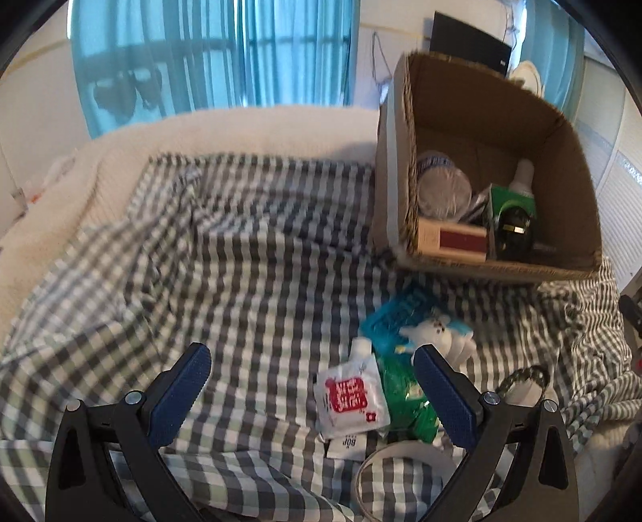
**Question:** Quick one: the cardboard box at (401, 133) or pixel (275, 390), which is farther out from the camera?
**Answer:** pixel (275, 390)

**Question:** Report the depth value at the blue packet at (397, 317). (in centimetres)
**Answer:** 23.9 centimetres from the camera.

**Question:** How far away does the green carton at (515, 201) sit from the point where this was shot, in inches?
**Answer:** About 7.9 inches from the camera.

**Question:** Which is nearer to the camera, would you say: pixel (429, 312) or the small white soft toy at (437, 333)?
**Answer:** It looks like the small white soft toy at (437, 333) is nearer.

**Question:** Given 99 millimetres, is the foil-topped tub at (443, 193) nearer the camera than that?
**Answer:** No

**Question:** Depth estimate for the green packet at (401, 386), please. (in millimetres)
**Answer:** Roughly 172 millimetres from the viewpoint.

